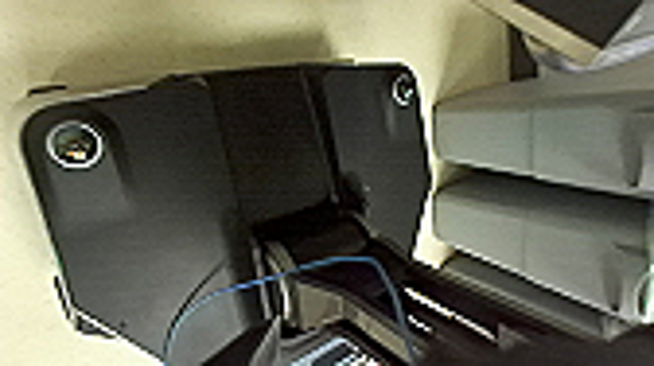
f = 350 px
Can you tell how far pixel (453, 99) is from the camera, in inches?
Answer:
Roughly 47.8 in from the viewpoint.
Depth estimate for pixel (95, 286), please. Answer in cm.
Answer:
Roughly 44.0 cm.
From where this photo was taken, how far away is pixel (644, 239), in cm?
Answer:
78.2 cm, roughly.
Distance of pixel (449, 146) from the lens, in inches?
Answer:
Approximately 46.4 in.
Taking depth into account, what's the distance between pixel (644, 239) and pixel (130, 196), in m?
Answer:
Somewhere around 1.018 m.
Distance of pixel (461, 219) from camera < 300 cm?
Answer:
Yes.
